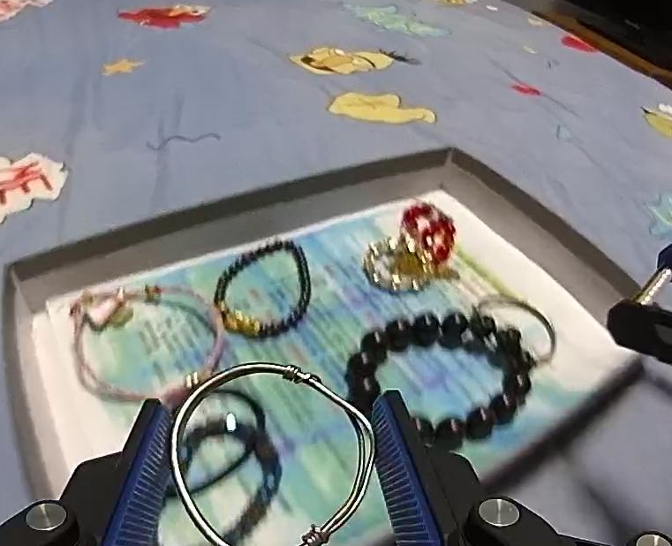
Operator: How far back from the lens is point (474,413)?
A: 9 inches
B: 17 inches
Robot: A
Operator: How far back from the lens is point (668,61)?
A: 33 inches
B: 51 inches
Robot: B
Operator: How far back from the lens is point (308,299)?
A: 7 inches
B: 27 inches
C: 11 inches
D: 17 inches
Robot: C
Operator: How far back from the lens is point (169,527)?
A: 7 inches
B: 11 inches
Robot: A
Operator: How far back from the lens is point (431,56)?
A: 11 inches
B: 25 inches
C: 17 inches
Robot: B
Operator: How far back from the lens is point (198,180)?
A: 39 inches
B: 14 inches
C: 66 inches
D: 24 inches
Robot: B
Operator: How far away does point (215,18) sit from the point where this was shot?
A: 49 inches
B: 15 inches
C: 27 inches
D: 89 inches
Robot: C
Operator: How much distance lies between point (474,413) and point (668,61), point to point?
A: 224 inches
B: 95 inches
C: 62 inches
D: 146 inches
Robot: C
